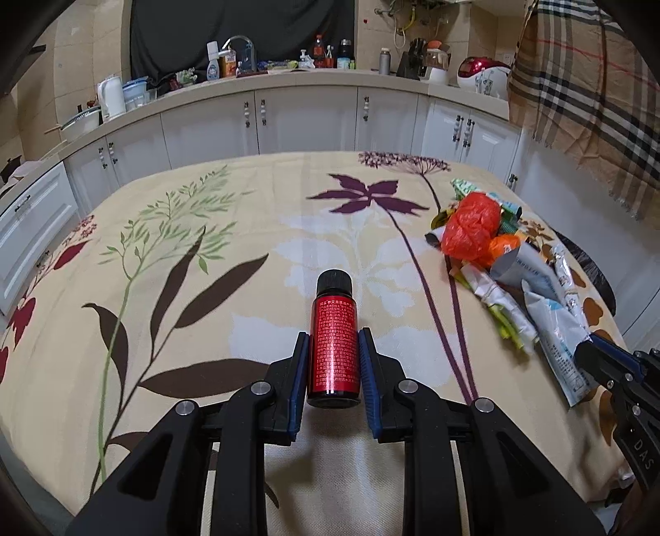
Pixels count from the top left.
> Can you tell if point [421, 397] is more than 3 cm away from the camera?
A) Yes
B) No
A
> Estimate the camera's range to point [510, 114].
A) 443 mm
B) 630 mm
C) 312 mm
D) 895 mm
A
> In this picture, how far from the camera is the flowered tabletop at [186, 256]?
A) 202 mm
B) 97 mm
A
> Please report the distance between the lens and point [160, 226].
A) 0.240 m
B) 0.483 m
A
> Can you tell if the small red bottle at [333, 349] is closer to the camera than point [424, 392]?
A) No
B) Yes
A
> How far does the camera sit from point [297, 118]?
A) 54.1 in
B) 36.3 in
B
